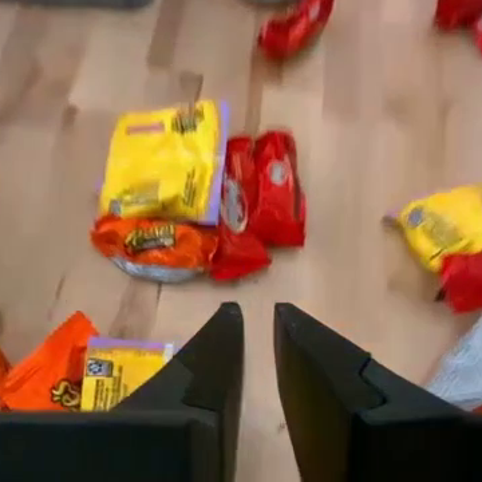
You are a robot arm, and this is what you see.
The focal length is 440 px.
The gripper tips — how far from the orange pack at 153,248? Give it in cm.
14.0 cm
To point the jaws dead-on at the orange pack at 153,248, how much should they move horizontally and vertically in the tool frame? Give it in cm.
left by 4.7 cm, then down by 2.9 cm
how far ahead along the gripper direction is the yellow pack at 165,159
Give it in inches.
6.2 in
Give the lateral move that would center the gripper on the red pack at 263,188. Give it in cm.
right by 1.5 cm
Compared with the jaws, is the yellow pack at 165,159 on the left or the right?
left
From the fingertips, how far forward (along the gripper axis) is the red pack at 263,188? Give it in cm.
15.4 cm
